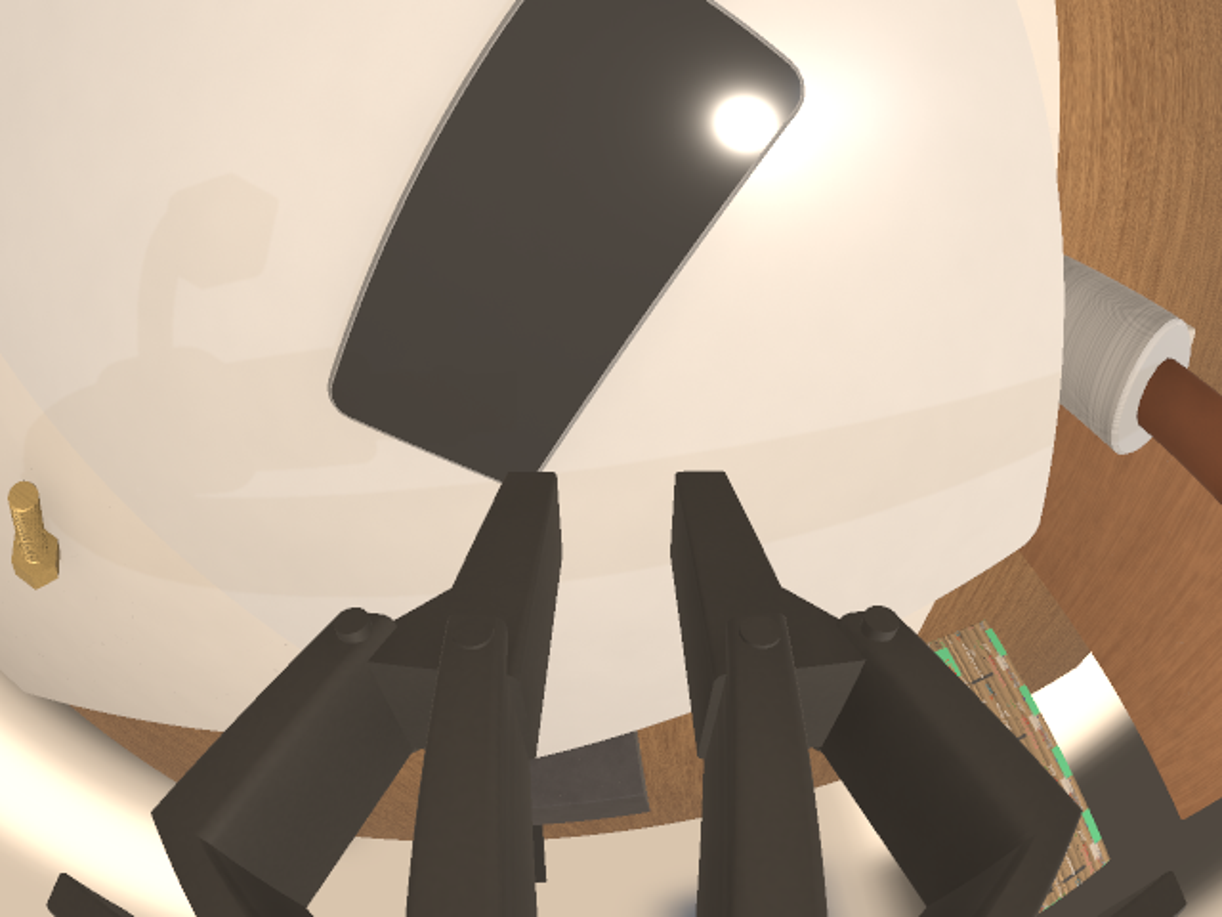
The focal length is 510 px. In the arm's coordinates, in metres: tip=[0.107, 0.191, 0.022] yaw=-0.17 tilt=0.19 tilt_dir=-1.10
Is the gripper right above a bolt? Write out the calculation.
Bolt: pixel (44, 549)
Where the gripper would land: (589, 365)
Gap right in the image ≈ -0.310 m
Gap up in the image ≈ -0.062 m
Image right, in the arm's axes = (cos(yaw), sin(yaw)) = (cos(-0.17), sin(-0.17)) = (0.986, -0.169)
Image up, in the arm's axes = (-sin(yaw), cos(yaw)) = (0.169, 0.986)
Move = gap right * image right + gap up * image up = -0.310 * (0.986, -0.169) + (-0.062) * (0.169, 0.986) = (-0.316, -0.009) m
Target = tip + move = (0.107, 0.191) + (-0.316, -0.009) = (-0.209, 0.182) m
Length of the move = sqrt((-0.316)^2 + (-0.009)^2) = 0.316 m
Lined up (within 0.02 m)? 0.316 >= 0.02, so no
